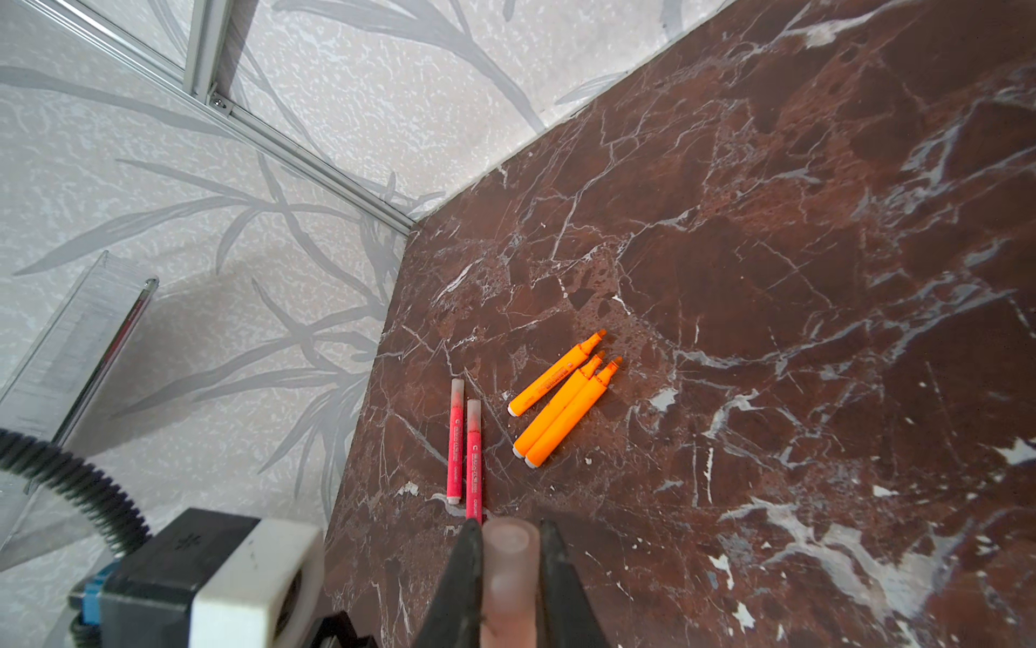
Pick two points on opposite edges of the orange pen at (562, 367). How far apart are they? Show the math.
True size: about 12.1 cm
Endpoints: (510, 413), (605, 331)
Size in the image = sqrt((605 - 510)^2 + (413 - 331)^2) = 125 px
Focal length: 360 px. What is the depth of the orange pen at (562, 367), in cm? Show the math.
Depth = focal length * true size / size in the image = 360 * 12.1 / 125 = 34.8 cm
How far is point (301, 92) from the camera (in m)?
0.580
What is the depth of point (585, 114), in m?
0.472
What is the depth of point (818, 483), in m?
0.200
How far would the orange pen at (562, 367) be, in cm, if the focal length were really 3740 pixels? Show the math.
Depth = focal length * true size / size in the image = 3740 * 12.1 / 125 = 362.0 cm
